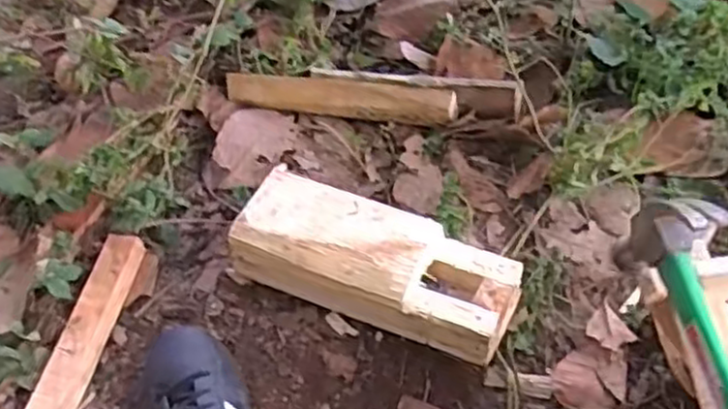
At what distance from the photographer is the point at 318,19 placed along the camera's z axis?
2.975 ft

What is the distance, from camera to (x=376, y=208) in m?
0.70

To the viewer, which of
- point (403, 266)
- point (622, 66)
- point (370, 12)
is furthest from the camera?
point (370, 12)

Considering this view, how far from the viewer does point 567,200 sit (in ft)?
2.46

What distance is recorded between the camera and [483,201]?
778 mm

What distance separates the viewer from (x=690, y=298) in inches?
16.11

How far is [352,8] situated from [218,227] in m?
0.33

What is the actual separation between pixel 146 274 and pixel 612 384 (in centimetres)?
46.4

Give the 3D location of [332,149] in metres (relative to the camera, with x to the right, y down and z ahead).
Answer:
(-0.035, -0.061, 0.828)

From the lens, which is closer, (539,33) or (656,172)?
(656,172)

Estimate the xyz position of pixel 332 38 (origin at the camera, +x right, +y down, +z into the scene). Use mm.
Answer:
(-39, -203, 908)

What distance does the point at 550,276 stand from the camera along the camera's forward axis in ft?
2.34

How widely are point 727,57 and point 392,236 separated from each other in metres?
0.40

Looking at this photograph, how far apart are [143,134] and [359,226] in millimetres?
290

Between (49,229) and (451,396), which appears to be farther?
(49,229)

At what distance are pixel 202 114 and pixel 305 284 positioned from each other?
0.926ft

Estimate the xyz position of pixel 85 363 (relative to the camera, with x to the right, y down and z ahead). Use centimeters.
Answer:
(-25.7, 14.7, 68.4)

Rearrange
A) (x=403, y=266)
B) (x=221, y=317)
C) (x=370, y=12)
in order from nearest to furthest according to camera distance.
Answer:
(x=403, y=266)
(x=221, y=317)
(x=370, y=12)

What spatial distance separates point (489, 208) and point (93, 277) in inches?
15.96

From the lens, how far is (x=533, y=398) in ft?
2.16

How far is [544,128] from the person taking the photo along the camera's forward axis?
0.75m

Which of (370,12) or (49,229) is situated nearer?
(49,229)

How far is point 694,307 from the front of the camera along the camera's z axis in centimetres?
40.7
